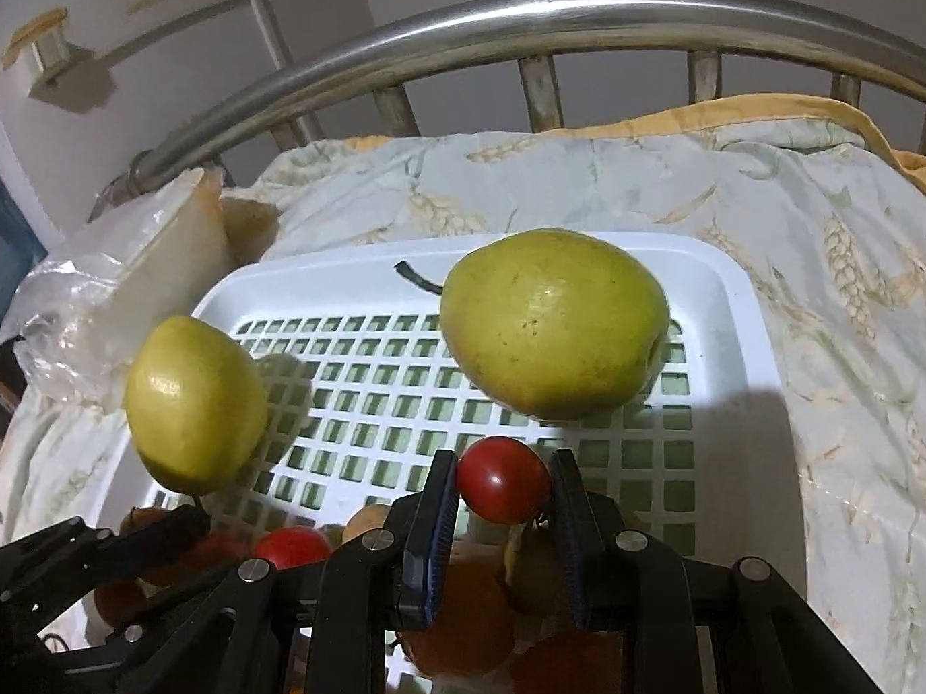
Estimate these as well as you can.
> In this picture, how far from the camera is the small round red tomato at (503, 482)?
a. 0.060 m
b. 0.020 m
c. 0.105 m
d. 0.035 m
c
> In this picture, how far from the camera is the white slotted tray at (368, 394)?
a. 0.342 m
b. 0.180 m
b
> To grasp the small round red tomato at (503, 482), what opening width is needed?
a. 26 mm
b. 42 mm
a
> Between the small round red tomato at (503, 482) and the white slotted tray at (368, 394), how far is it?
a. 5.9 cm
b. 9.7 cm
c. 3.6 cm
b
